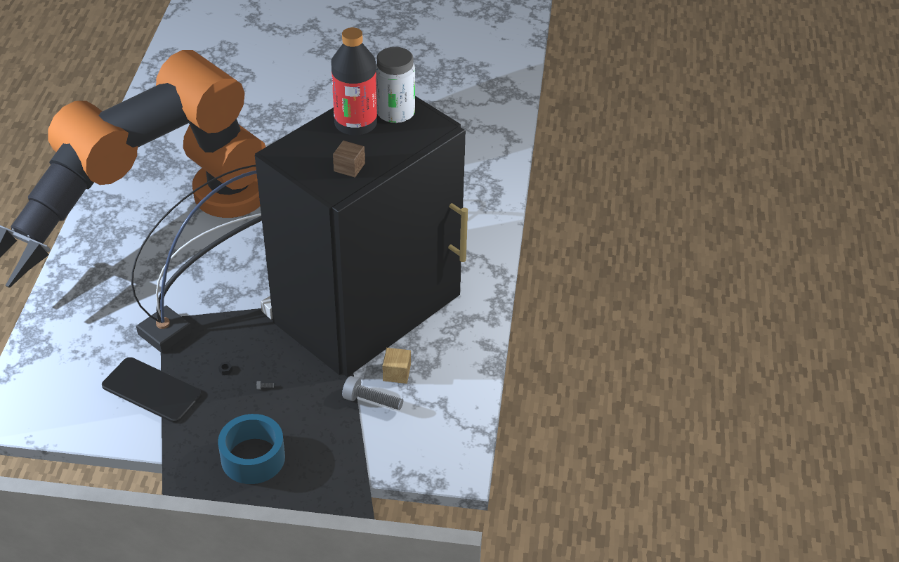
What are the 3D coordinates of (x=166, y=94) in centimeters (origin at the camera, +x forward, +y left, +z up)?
(228.7, 47.9, 31.5)

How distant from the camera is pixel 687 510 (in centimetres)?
290.6

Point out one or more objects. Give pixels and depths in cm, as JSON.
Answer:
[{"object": "jar", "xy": [395, 84], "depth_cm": 203.9}]

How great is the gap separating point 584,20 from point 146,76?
1789 mm

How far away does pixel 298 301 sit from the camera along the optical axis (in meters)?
2.188

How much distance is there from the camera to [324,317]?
215.1cm

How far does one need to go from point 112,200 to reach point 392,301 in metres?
0.647

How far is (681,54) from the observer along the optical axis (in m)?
4.069

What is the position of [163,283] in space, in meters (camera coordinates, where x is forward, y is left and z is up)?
(2.197, 0.464, -0.004)

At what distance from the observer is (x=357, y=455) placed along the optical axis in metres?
2.107

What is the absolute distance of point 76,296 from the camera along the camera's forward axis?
7.674ft

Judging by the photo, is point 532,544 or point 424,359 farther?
point 532,544

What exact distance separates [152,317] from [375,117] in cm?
51.7

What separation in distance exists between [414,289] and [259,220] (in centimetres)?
28.2

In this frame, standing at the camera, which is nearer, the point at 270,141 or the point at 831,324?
the point at 270,141

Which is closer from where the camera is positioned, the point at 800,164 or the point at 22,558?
the point at 22,558

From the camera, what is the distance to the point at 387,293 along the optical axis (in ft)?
7.121

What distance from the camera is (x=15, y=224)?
2.225 meters
